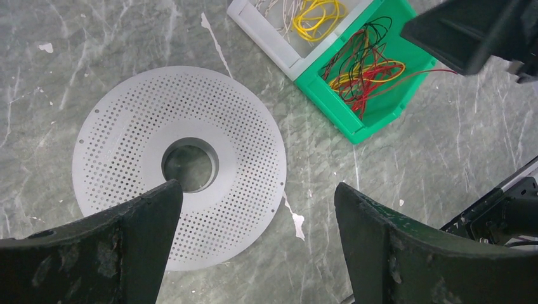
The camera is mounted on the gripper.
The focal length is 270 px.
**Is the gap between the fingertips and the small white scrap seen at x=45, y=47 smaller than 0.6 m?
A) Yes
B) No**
A

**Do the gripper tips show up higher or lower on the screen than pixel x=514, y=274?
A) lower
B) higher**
B

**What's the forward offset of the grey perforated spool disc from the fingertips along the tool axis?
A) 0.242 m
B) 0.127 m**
B

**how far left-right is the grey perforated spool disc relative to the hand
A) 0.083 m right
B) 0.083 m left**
B

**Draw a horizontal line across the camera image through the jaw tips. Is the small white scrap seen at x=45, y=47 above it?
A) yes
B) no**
A

